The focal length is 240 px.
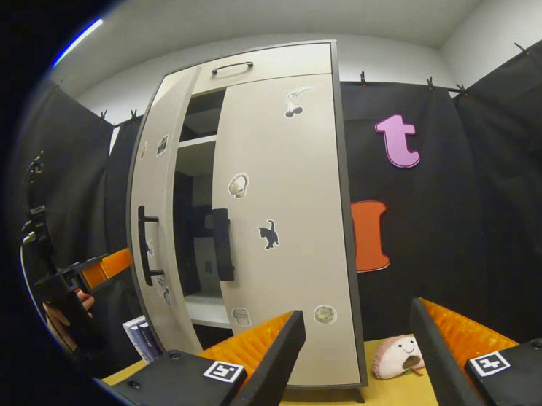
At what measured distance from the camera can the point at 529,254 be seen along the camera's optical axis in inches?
17.81

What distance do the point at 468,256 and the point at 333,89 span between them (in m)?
0.979

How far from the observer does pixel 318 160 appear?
44.0 centimetres

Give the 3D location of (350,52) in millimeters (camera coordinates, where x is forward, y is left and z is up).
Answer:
(1538, -540, 1494)

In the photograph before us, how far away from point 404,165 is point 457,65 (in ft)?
5.250

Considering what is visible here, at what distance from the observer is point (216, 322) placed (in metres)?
0.475

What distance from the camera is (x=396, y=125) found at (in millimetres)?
909

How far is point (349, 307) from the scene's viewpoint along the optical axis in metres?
0.385

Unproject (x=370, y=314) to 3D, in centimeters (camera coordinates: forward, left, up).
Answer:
(85.6, -40.6, -57.2)

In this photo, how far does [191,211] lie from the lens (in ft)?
2.824

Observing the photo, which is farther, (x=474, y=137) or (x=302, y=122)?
(x=474, y=137)

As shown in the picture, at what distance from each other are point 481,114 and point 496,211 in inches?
22.14

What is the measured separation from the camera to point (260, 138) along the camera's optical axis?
47.6 cm

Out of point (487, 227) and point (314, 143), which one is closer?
point (314, 143)

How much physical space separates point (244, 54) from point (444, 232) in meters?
1.096

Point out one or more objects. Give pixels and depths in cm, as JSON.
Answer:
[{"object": "cabinet", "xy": [261, 65], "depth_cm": 53.8}, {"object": "small plush toy", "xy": [398, 357], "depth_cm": 55.2}]

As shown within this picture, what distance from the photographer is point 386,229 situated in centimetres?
86.3
